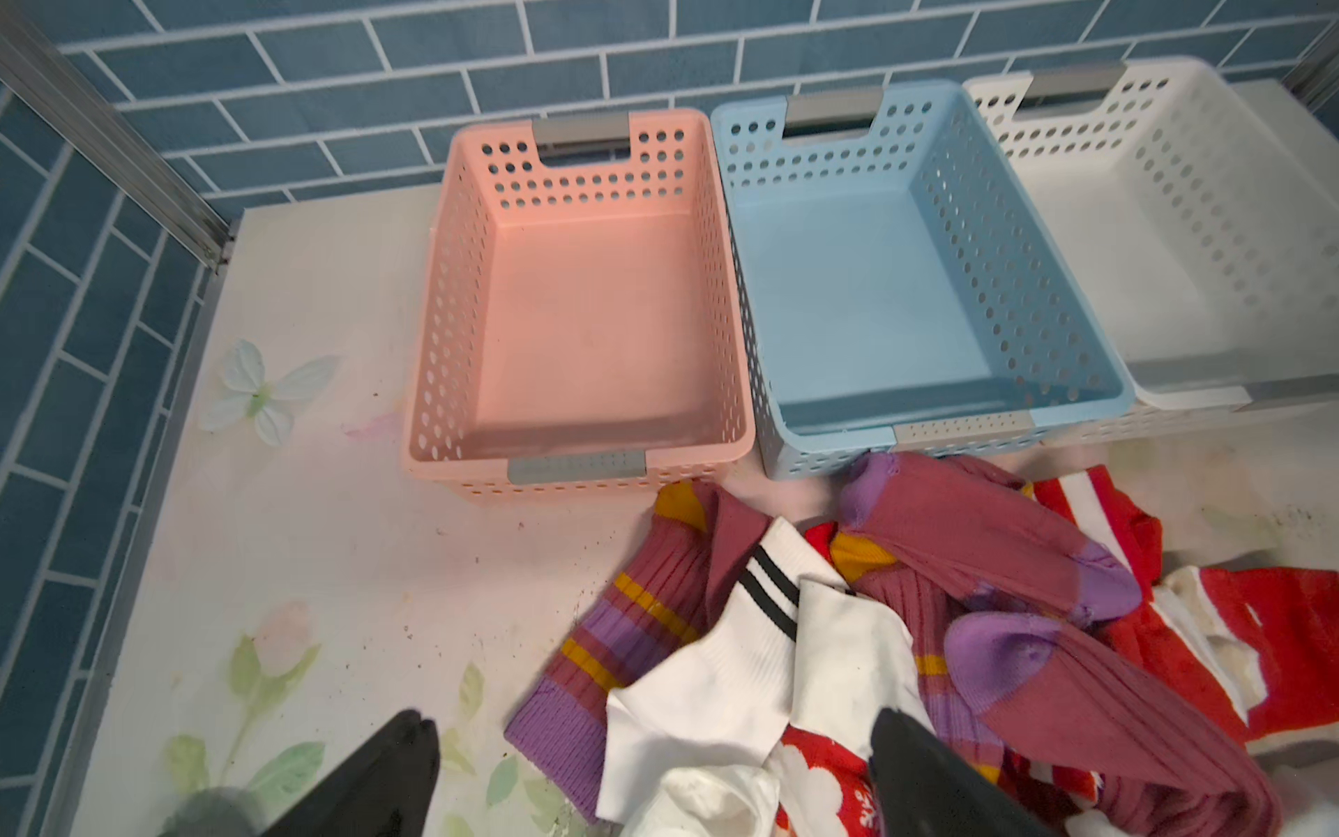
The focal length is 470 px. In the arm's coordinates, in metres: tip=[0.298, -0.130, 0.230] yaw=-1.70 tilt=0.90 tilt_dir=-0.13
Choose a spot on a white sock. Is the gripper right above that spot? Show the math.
White sock: at (704, 710)
Where the gripper would land: (655, 691)
Gap right in the picture ~ 0.027 m
Gap up in the picture ~ -0.010 m
Picture right, in the arm's axes = (cos(yaw), sin(yaw)) = (cos(-1.70), sin(-1.70)) = (-0.129, -0.992)
Picture up, in the arm's axes = (-sin(yaw), cos(yaw)) = (0.992, -0.129)
Move = gap right * picture right + gap up * picture up = 0.027 * (-0.129, -0.992) + (-0.010) * (0.992, -0.129) = (-0.013, -0.025) m
Target = tip + move = (0.298, -0.130) + (-0.013, -0.025) = (0.285, -0.155) m
Length of the move = sqrt((-0.013)**2 + (-0.025)**2) = 0.028 m
Lined up (within 0.02 m)? 0.028 >= 0.02, so no
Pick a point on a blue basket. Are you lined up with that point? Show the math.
Blue basket: at (923, 333)
Where the gripper would land: (655, 691)
Gap right in the picture ~ 0.223 m
Gap up in the picture ~ 0.247 m
Picture right, in the arm's axes = (cos(yaw), sin(yaw)) = (cos(-1.70), sin(-1.70)) = (-0.129, -0.992)
Picture up, in the arm's axes = (-sin(yaw), cos(yaw)) = (0.992, -0.129)
Move = gap right * picture right + gap up * picture up = 0.223 * (-0.129, -0.992) + 0.247 * (0.992, -0.129) = (0.216, -0.253) m
Target = tip + move = (0.298, -0.130) + (0.216, -0.253) = (0.514, -0.383) m
Length of the move = sqrt(0.216**2 + (-0.253)**2) = 0.333 m
Lined up (within 0.02 m)? 0.333 >= 0.02, so no
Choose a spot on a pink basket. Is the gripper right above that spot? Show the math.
Pink basket: at (583, 373)
Where the gripper would land: (655, 691)
Gap right in the picture ~ -0.058 m
Gap up in the picture ~ 0.220 m
Picture right, in the arm's axes = (cos(yaw), sin(yaw)) = (cos(-1.70), sin(-1.70)) = (-0.129, -0.992)
Picture up, in the arm's axes = (-sin(yaw), cos(yaw)) = (0.992, -0.129)
Move = gap right * picture right + gap up * picture up = -0.058 * (-0.129, -0.992) + 0.220 * (0.992, -0.129) = (0.226, 0.029) m
Target = tip + move = (0.298, -0.130) + (0.226, 0.029) = (0.524, -0.101) m
Length of the move = sqrt(0.226**2 + 0.029**2) = 0.228 m
Lined up (within 0.02 m)? 0.228 >= 0.02, so no
